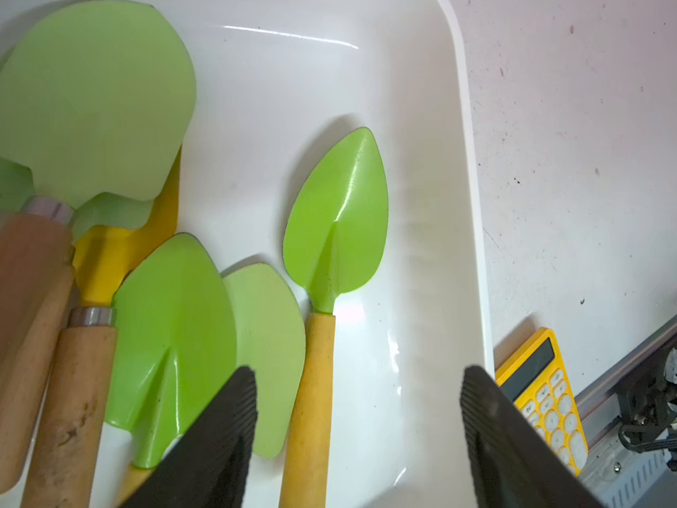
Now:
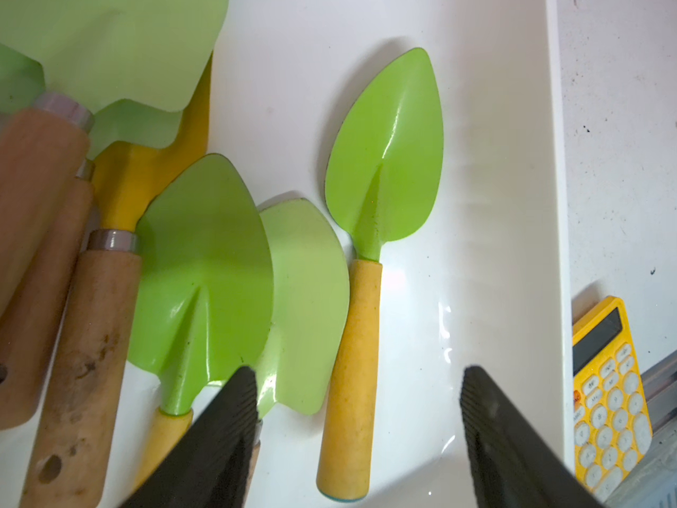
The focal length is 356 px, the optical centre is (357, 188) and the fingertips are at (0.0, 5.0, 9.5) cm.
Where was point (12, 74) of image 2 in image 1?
[1, 173]
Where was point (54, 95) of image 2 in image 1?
[43, 200]
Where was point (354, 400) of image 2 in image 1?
[310, 443]
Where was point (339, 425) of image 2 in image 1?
[296, 467]
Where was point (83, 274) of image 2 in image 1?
[65, 350]
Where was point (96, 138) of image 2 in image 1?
[77, 229]
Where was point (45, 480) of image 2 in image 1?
out of view
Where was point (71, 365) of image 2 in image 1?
[55, 433]
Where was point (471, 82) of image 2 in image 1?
[408, 151]
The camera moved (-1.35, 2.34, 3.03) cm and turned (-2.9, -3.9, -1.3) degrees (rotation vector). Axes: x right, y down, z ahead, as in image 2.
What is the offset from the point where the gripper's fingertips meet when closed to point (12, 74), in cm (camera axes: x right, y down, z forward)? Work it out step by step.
In image 1: (1, 173)
Lens distortion: small, but non-square pixels can throw off triangulation
Estimated depth ≈ 13.0 cm
Right of the camera ≈ -12.7 cm
Down from the camera ≈ -3.9 cm
Offset = (right, down, depth) − fingertips = (-12.7, -3.9, 13.0) − (0.0, 5.0, 9.5) = (-12.7, -8.9, 3.5) cm
Is that point where the fingertips would close? no
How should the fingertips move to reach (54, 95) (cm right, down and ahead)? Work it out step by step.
In image 1: (43, 200)
Lens distortion: small, but non-square pixels can throw off triangulation
Estimated depth ≈ 12.3 cm
Right of the camera ≈ -10.5 cm
Down from the camera ≈ -3.0 cm
Offset = (right, down, depth) − fingertips = (-10.5, -3.0, 12.3) − (0.0, 5.0, 9.5) = (-10.5, -8.0, 2.8) cm
Is that point where the fingertips would close? no
